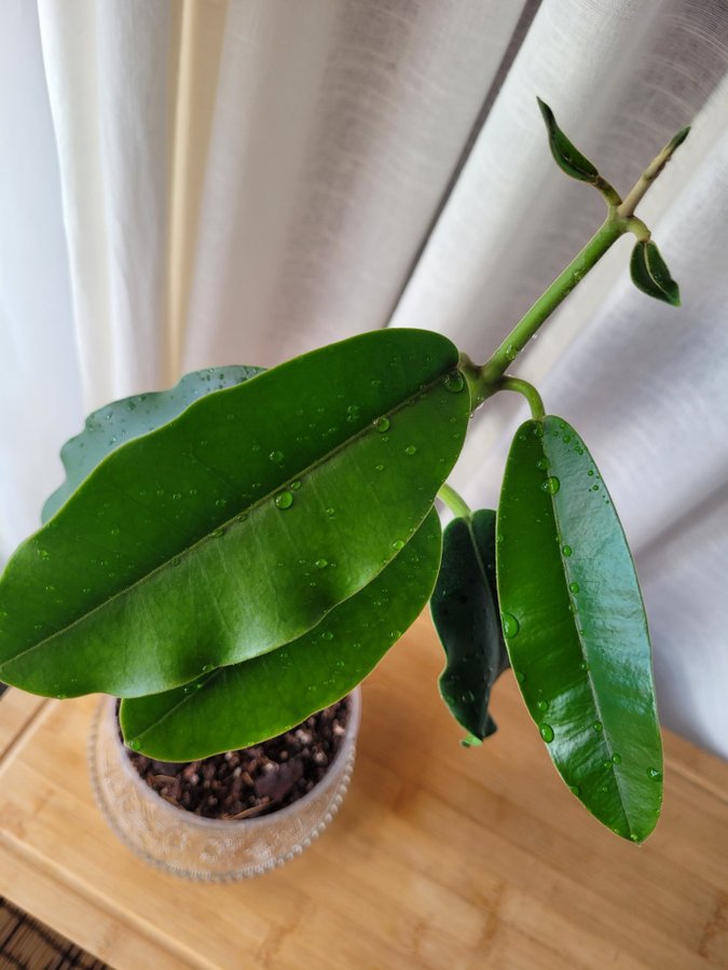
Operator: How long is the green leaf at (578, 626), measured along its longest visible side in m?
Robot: about 0.114 metres
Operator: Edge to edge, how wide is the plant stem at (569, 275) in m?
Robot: about 0.005 metres
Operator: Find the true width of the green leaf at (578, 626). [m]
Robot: about 0.037 metres
